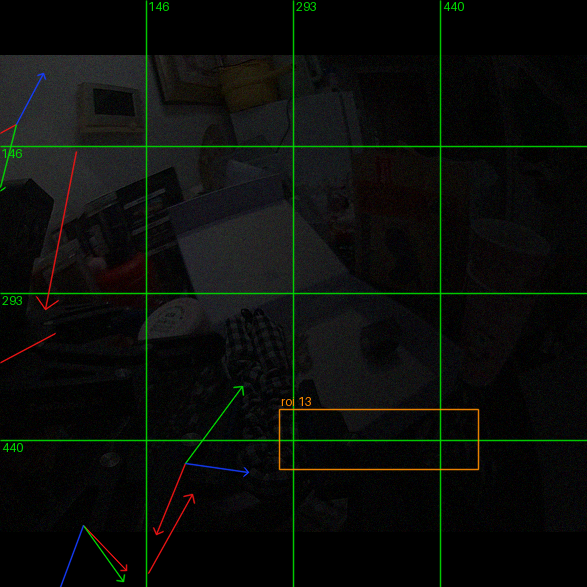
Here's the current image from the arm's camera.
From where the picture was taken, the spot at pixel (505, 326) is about 21 cm away.
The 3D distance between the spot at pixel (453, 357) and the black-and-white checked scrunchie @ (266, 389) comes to 24 cm.
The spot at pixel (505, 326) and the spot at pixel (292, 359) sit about 25 cm from each other.
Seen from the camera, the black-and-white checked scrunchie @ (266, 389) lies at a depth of 11 cm.
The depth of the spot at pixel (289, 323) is 40 cm.
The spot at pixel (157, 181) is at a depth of 44 cm.
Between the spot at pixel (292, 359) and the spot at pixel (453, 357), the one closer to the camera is the spot at pixel (453, 357).
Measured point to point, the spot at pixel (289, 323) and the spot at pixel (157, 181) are 36 cm apart.
